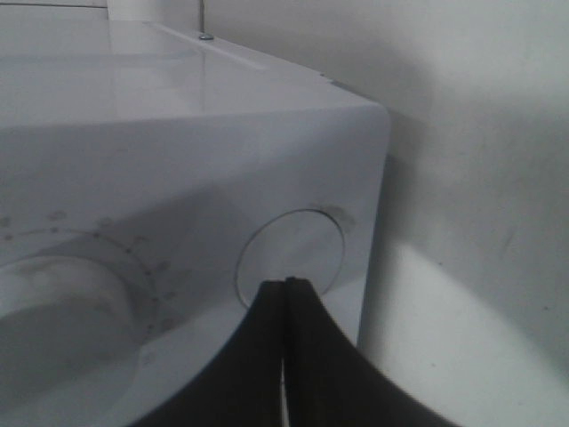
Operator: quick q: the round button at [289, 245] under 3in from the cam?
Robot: no
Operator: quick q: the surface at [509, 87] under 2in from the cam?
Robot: no
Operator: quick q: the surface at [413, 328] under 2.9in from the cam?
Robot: no
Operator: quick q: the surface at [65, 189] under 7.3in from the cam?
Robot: yes
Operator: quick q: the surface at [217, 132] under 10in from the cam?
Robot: yes
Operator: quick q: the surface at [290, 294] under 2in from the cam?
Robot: no
